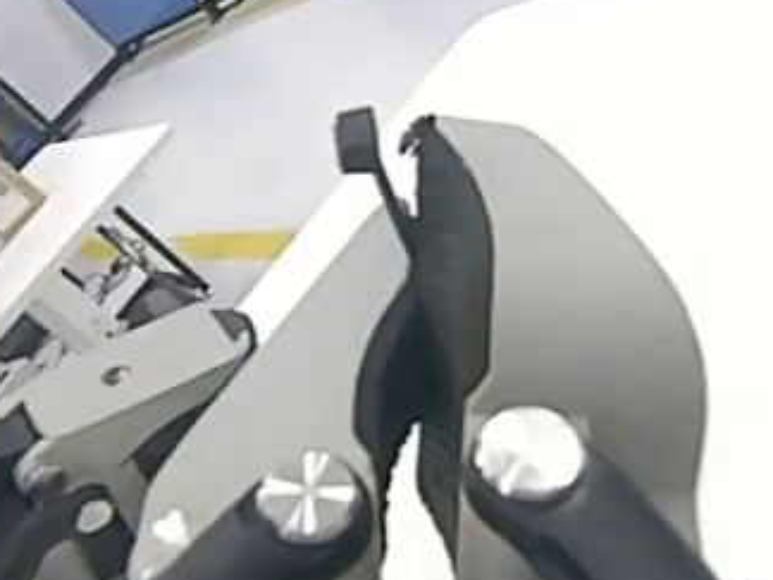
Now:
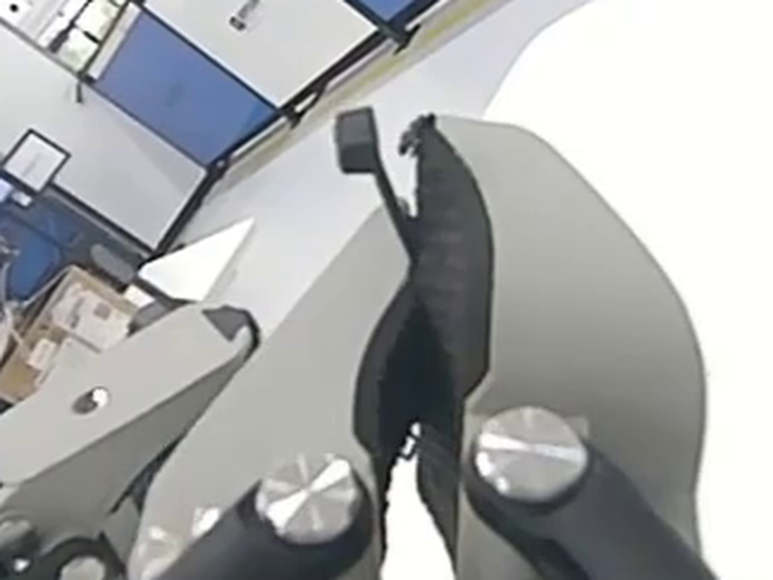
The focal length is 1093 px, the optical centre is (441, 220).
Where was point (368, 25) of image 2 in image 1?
out of view
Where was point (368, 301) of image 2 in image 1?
moved
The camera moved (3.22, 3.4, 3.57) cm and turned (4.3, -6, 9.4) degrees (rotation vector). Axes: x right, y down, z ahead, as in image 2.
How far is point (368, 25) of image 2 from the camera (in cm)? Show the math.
Match in image 1: out of view, so can't triangulate
Depth by eye ≈ 399.8 cm
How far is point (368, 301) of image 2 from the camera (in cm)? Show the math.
Match in image 1: it moved, so can't triangulate
Depth by eye ≈ 11.2 cm
